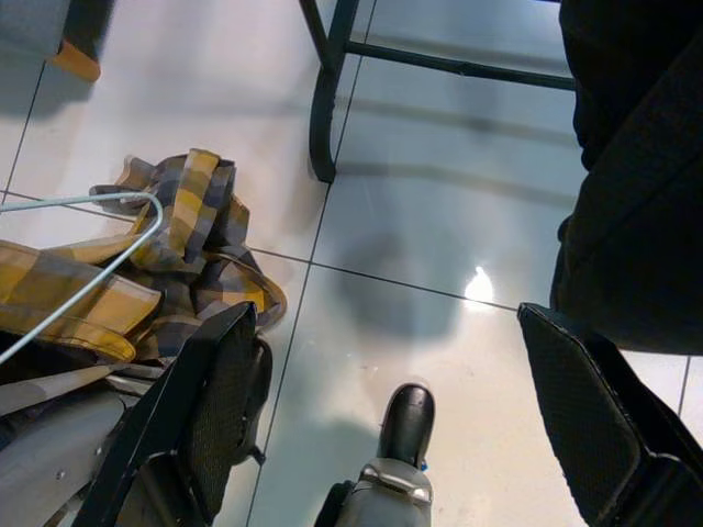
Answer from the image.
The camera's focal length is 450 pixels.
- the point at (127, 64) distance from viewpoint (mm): 796
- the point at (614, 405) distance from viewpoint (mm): 74
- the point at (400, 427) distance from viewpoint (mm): 636
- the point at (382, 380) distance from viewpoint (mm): 675
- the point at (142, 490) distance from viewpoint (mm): 66
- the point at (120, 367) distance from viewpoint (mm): 442
